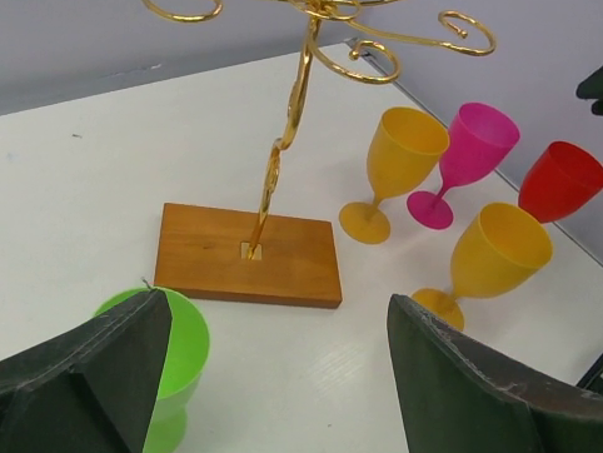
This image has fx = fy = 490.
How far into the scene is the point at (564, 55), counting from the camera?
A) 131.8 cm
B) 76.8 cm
B
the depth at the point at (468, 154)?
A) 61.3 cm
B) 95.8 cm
A
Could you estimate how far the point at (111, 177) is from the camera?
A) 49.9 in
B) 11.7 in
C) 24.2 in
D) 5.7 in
C
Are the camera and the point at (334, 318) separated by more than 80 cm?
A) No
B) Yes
A
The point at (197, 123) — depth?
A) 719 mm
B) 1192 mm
A
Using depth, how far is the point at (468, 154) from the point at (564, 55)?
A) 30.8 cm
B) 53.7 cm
A
